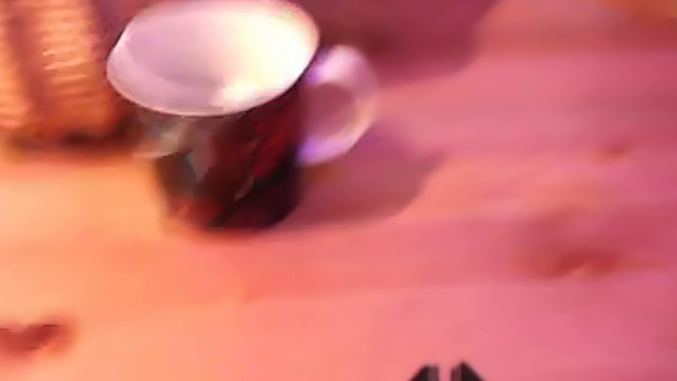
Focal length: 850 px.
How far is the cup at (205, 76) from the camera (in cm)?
37.5
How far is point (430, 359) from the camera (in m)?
0.35
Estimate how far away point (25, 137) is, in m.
0.42
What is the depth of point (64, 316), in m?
0.35
